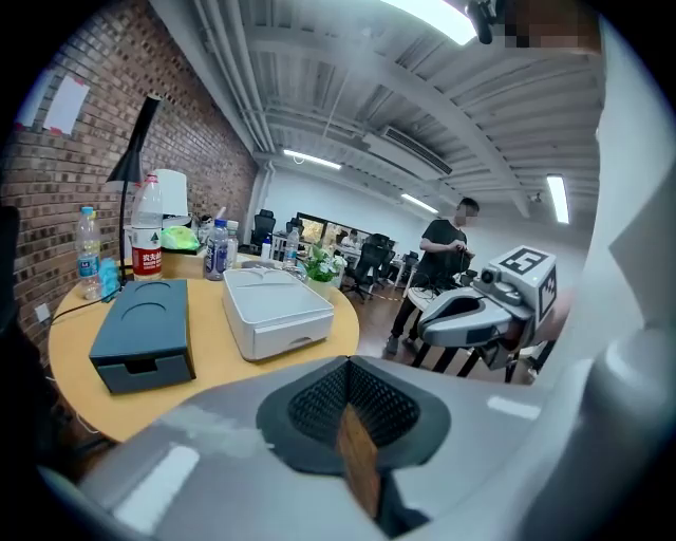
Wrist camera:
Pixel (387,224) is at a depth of 4.3 meters.
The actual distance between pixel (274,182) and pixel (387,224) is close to 3.3 meters.
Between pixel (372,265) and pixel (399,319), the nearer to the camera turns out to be pixel (399,319).
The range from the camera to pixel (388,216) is 4.3 meters.
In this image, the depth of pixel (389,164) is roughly 2.7 meters.
